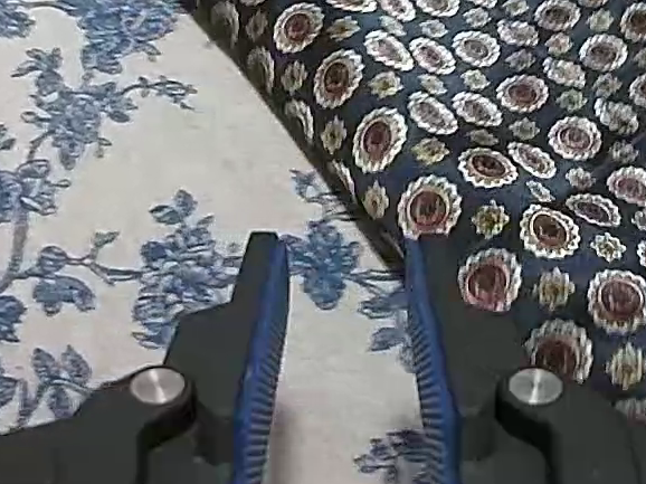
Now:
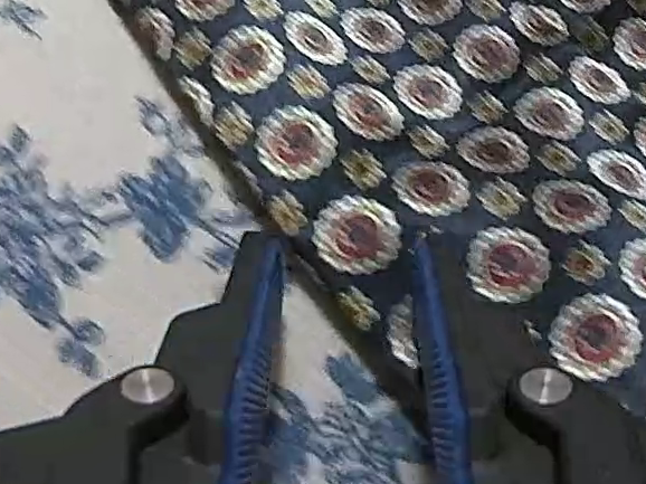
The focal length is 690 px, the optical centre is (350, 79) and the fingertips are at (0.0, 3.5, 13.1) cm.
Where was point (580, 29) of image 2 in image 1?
out of view
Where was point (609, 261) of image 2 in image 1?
out of view
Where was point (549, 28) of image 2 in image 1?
[624, 120]
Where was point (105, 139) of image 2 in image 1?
[266, 205]
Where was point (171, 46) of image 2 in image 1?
[314, 132]
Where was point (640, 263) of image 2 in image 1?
out of view
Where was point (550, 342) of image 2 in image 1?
out of view
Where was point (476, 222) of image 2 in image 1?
[590, 264]
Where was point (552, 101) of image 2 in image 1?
[634, 177]
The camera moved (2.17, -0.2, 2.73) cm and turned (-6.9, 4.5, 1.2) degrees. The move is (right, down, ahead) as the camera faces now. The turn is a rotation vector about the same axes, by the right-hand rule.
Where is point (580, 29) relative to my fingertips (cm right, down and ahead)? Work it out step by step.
Same point in image 1: out of view, so can't triangulate
Estimated depth ≈ 19.1 cm
Right of the camera ≈ 6.6 cm
Down from the camera ≈ -1.4 cm
From the fingertips = (right, down, depth) - fingertips = (6.6, -1.4, 19.1) - (0.0, 3.5, 13.1) = (6.6, -4.9, 6.0) cm
If I closed now, would that point be between the fingertips? no
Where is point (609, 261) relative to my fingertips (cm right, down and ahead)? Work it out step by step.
Same point in image 1: out of view, so can't triangulate
Estimated depth ≈ 14.6 cm
Right of the camera ≈ 5.9 cm
Down from the camera ≈ 4.2 cm
From the fingertips = (right, down, depth) - fingertips = (5.9, 4.2, 14.6) - (0.0, 3.5, 13.1) = (5.9, 0.7, 1.5) cm
If I closed now, would that point be between the fingertips? no
